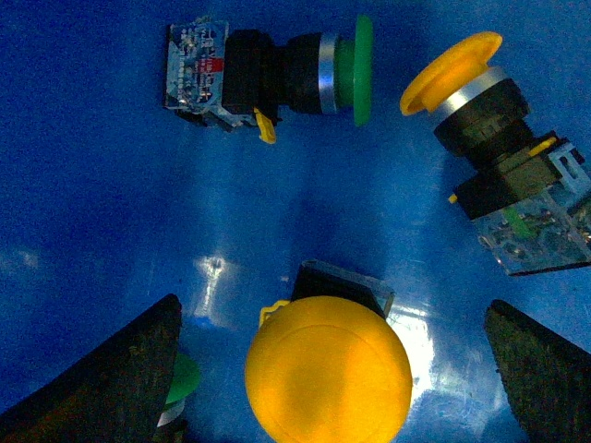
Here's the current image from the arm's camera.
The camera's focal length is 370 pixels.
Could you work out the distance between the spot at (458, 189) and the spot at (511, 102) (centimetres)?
3.3 centimetres
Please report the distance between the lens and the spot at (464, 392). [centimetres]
15.3 centimetres
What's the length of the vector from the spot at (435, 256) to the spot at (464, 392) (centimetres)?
5.9 centimetres
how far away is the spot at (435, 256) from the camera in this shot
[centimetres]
15.4 centimetres
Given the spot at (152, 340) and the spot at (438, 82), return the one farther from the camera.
the spot at (438, 82)
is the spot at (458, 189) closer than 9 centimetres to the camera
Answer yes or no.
no
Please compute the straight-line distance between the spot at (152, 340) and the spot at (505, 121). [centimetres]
11.9 centimetres
